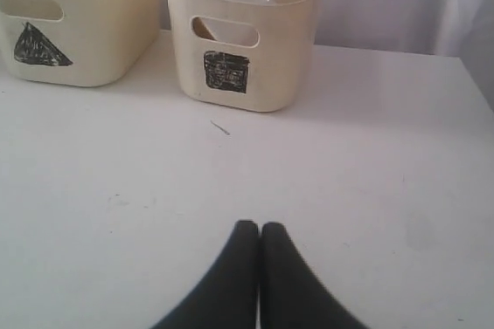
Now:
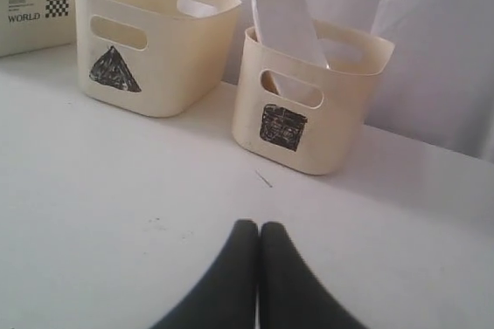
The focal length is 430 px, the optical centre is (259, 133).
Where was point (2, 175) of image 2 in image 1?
out of view
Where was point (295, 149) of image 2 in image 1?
[244, 91]
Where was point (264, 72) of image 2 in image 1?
[194, 20]
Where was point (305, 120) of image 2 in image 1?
[247, 61]
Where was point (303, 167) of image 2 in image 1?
[257, 106]
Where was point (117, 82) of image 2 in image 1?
[45, 59]
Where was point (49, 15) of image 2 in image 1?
out of view
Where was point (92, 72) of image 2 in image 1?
[16, 54]
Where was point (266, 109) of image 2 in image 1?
[206, 57]
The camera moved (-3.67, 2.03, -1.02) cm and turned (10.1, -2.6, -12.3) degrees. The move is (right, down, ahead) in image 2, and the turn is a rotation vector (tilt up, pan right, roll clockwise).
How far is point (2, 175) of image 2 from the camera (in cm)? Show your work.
In image 1: out of view, so can't triangulate
Estimated depth ≈ 43.7 cm
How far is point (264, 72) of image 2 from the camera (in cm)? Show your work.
In image 1: (194, 20)
Lens distortion: small
Without the rotation = (194, 20) rotated by (-10.1, 2.6, 12.3) degrees = (232, 89)
Disparity in x = 232 - 264 = -32 px
Pixels from centre = 232 - 259 = -27 px
Depth = (focal length × move right - pixels from centre × move ahead) / disparity = (430 × (-3.67) - (-27) × (-1.02)) / (-32) = (-1578.1 - 27.54) / (-32) = -1605.64 / (-32) = 50.2 cm
